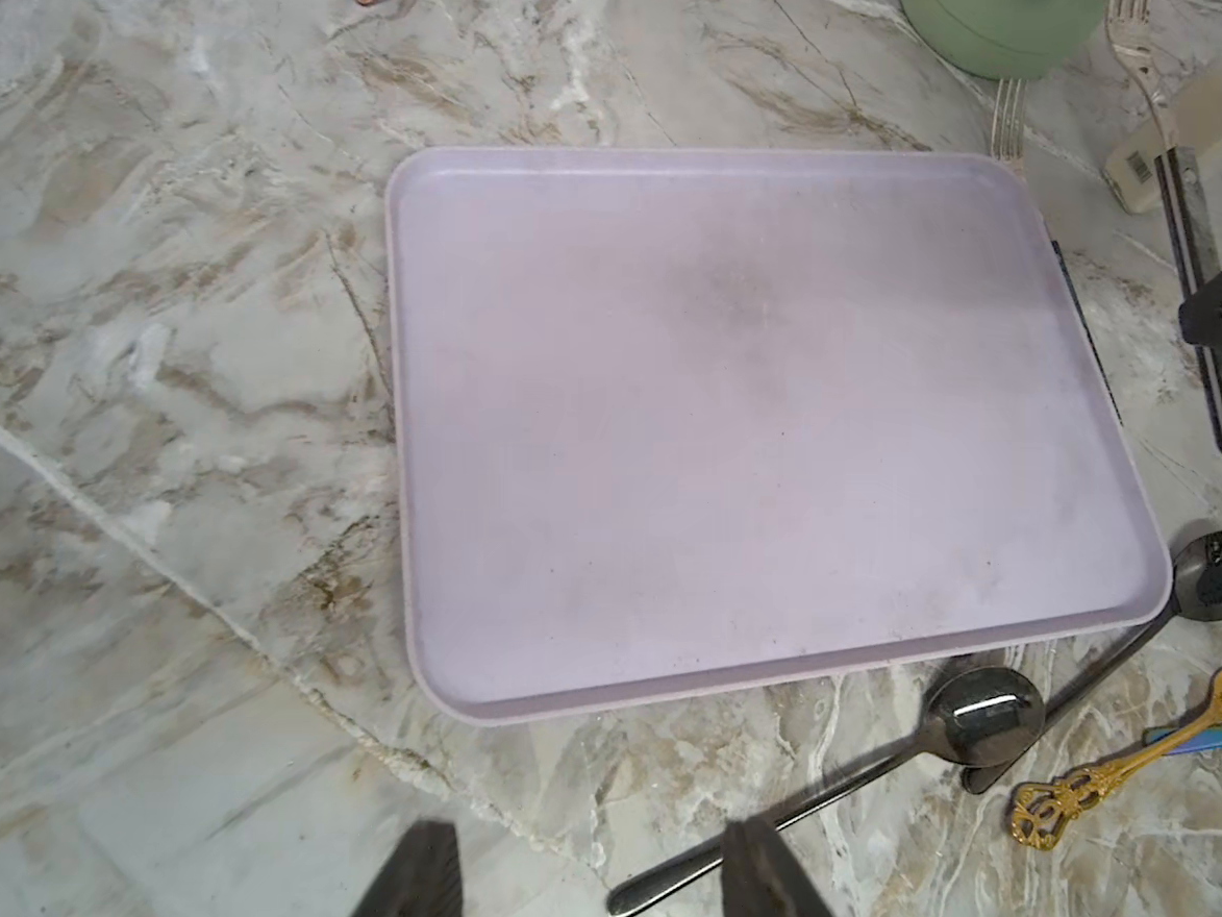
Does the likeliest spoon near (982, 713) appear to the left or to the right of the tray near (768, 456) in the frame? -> right
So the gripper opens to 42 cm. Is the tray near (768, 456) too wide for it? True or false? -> False
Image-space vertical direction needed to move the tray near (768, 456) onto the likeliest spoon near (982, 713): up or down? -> down
